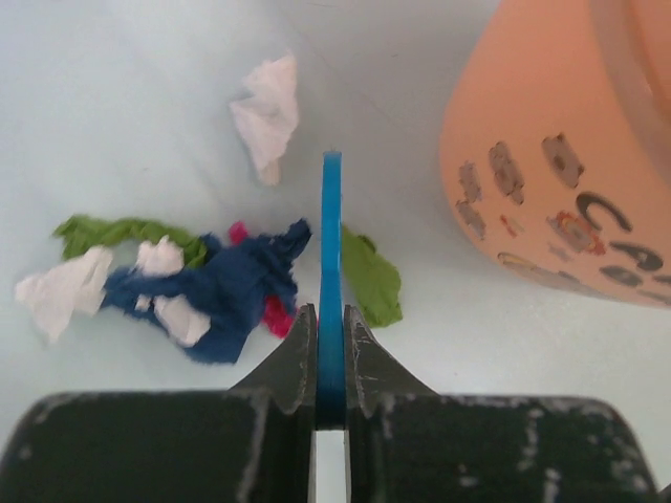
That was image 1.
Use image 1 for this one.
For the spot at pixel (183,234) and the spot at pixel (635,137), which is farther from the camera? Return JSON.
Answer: {"answer": "spot at pixel (183,234)"}
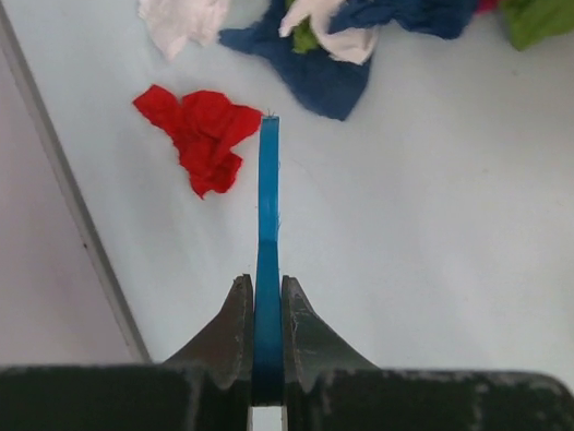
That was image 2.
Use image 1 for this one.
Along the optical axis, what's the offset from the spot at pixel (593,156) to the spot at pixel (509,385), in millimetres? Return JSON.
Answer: {"answer_mm": 197}
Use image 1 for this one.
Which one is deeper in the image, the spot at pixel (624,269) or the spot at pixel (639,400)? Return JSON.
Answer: {"answer": "spot at pixel (639,400)"}
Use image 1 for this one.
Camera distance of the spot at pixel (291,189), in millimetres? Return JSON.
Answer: {"answer_mm": 332}
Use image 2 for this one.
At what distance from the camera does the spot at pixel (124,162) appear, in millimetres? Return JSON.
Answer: {"answer_mm": 364}
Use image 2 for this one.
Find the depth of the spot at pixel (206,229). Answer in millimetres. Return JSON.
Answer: {"answer_mm": 360}
